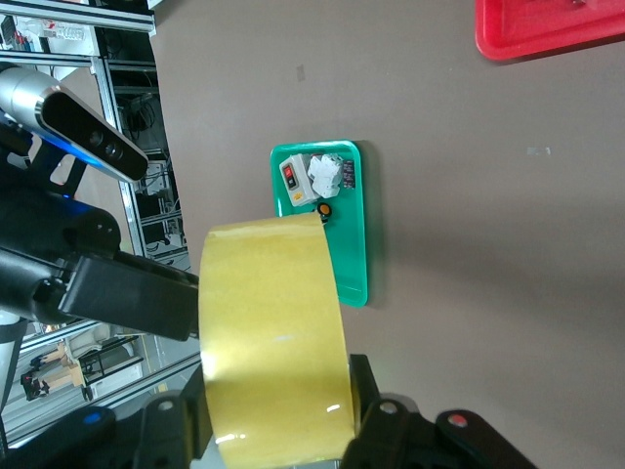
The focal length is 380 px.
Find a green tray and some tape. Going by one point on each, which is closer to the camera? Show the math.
Green tray: pixel (346, 224), depth ≈ 77.2 cm
Tape: pixel (271, 341), depth ≈ 12.3 cm
Comparison: 12.3 < 77.2
Closer to the camera: tape
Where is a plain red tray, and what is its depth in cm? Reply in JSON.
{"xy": [513, 28], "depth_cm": 48.1}
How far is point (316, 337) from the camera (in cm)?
12.3
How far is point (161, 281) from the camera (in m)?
0.183
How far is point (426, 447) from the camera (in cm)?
10.4
